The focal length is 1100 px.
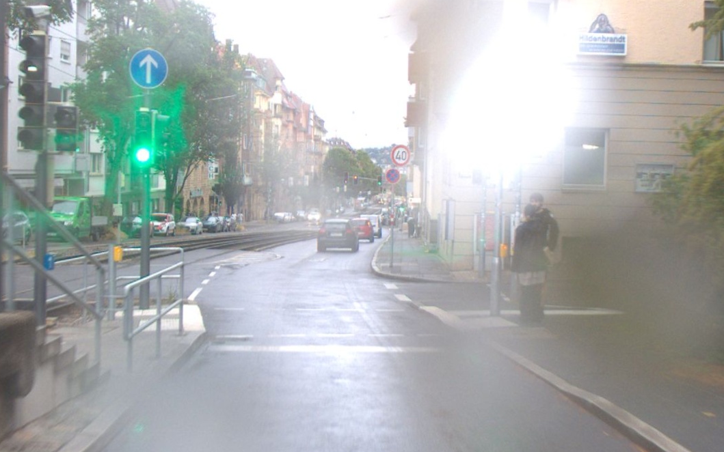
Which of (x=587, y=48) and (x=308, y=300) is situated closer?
(x=308, y=300)

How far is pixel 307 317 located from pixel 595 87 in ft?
48.0

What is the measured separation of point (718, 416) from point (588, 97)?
21.5m

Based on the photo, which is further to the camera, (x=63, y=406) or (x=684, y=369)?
(x=684, y=369)

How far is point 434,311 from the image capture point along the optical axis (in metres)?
18.2

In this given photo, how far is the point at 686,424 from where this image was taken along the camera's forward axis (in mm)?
7821

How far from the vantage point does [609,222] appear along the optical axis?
2903 centimetres

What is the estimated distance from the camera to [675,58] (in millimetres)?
28747

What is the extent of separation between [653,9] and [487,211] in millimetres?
6651

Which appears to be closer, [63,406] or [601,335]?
[63,406]

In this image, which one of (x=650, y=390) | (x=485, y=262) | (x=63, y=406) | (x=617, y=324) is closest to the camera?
(x=63, y=406)

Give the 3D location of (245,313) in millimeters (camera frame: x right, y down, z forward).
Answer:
(-1806, 1299, 17203)

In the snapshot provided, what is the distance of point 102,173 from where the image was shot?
78.8 meters

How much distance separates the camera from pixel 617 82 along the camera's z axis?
28817mm

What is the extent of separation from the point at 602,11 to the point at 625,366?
1891 cm

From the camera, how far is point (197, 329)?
13.8m

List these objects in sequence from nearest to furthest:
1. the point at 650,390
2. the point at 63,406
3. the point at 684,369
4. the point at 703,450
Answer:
1. the point at 703,450
2. the point at 63,406
3. the point at 650,390
4. the point at 684,369

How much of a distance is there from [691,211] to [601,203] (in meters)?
18.4

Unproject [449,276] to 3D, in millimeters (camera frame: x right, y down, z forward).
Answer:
(2150, 1193, 27098)

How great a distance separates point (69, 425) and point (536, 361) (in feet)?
18.7

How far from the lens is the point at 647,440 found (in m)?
7.77

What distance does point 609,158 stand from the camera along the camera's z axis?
2912 centimetres

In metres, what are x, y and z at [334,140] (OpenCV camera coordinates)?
(-0.76, -2.26, 30.94)
